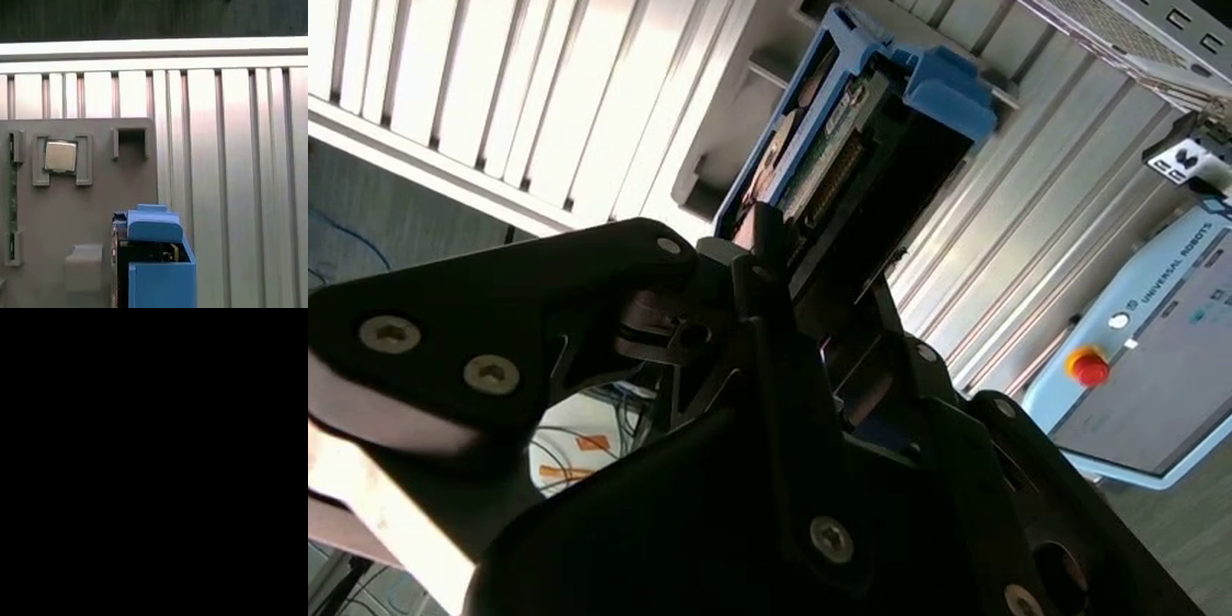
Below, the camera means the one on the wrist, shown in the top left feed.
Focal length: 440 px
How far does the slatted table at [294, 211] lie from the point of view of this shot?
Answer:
approximately 50.6 centimeters
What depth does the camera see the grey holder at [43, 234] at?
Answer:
approximately 46.8 centimeters
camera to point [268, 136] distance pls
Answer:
approximately 51.3 centimeters
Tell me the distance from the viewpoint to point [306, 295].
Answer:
approximately 49.9 centimeters
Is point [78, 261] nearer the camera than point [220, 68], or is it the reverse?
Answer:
point [78, 261]
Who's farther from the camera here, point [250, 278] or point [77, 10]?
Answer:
point [77, 10]
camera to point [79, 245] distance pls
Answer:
approximately 47.1 centimeters
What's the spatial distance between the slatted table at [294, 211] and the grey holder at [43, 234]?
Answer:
approximately 28.6 centimeters
